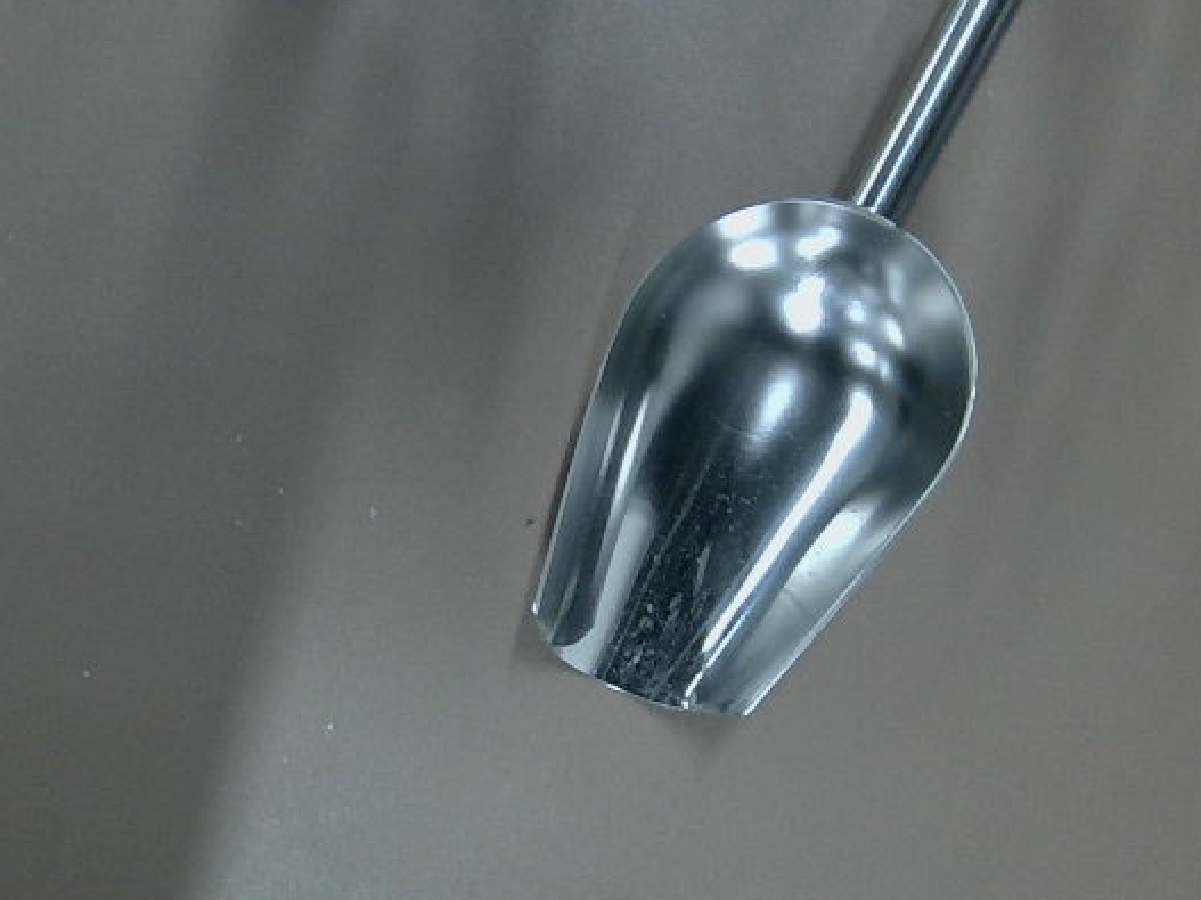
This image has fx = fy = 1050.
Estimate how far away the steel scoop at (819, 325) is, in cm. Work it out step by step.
Actual span ≈ 8.8 cm
Edges: (672, 252), (972, 402)
Span in the image = √((972 − 672)² + (402 − 252)²) = 335 px
Depth = focal length × actual span ÷ span in the image = 1050 × 8.8 ÷ 335 = 27.6 cm
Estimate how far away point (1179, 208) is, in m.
0.325
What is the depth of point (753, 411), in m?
0.288
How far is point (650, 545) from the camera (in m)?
0.297
